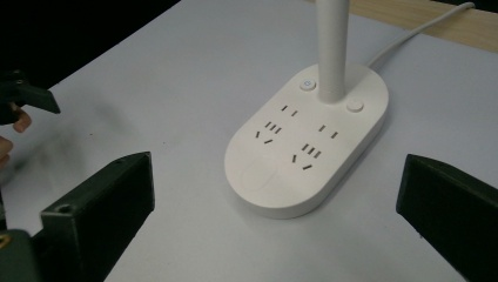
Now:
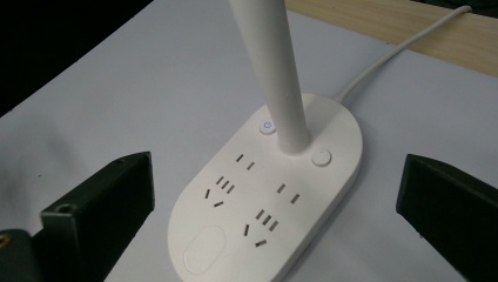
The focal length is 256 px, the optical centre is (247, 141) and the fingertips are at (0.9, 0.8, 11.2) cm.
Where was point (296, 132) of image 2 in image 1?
[337, 84]
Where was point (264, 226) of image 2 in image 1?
[309, 155]
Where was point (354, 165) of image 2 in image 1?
[382, 110]
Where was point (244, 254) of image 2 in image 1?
[293, 175]
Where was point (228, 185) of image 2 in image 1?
[275, 127]
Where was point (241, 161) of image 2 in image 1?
[285, 110]
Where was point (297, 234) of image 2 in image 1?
[338, 159]
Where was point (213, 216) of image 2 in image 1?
[264, 150]
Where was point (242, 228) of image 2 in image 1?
[290, 157]
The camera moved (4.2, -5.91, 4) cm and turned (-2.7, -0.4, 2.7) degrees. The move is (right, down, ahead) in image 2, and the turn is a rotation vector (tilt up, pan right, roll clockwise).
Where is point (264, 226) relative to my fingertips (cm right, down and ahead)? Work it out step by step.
Match in image 1: (309, 155)
Lens distortion: small
Corrected for the turn = (309, 155) rotated by (2.7, 0.4, -2.7) degrees = (311, 140)
Shift in y = 140 - 226 = -86 px
Pixels from centre = 140 - 141 = -1 px
Depth = (focal length * move down - pixels from centre * move ahead) / shift = (256 * (-5.91) - (-1) * 4) / (-86) = (-1512.96 - (-4)) / (-86) = -1508.96 / (-86) = 17.5 cm
Right of the camera = (x - centre x) * depth / focal length = (264 - 247) * 17.5 / 256 = 1.2 cm
Down from the camera = (y - centre y) * depth / focal length = (226 - 141) * 17.5 / 256 = 5.8 cm
Offset = (right, down, depth) - fingertips = (1.2, 5.8, 17.5) - (0.9, 0.8, 11.2) = (0.3, 5.0, 6.3) cm
Between the fingers? no
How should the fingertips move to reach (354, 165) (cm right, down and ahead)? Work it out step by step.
Match in image 1: (382, 110)
Lens distortion: small
Corrected for the turn = (382, 110) rotated by (2.7, 0.4, -2.7) degrees = (383, 91)
Shift in y = 91 - 165 = -74 px
Pixels from centre = 91 - 141 = -50 px
Depth = (focal length * move down - pixels from centre * move ahead) / shift = (256 * (-5.91) - (-50) * 4) / (-74) = (-1512.96 - (-200)) / (-74) = -1312.96 / (-74) = 17.7 cm
Right of the camera = (x - centre x) * depth / focal length = (354 - 247) * 17.7 / 256 = 7.4 cm
Down from the camera = (y - centre y) * depth / focal length = (165 - 141) * 17.7 / 256 = 1.7 cm
Offset = (right, down, depth) - fingertips = (7.4, 1.7, 17.7) - (0.9, 0.8, 11.2) = (6.5, 0.9, 6.5) cm
Between the fingers? no
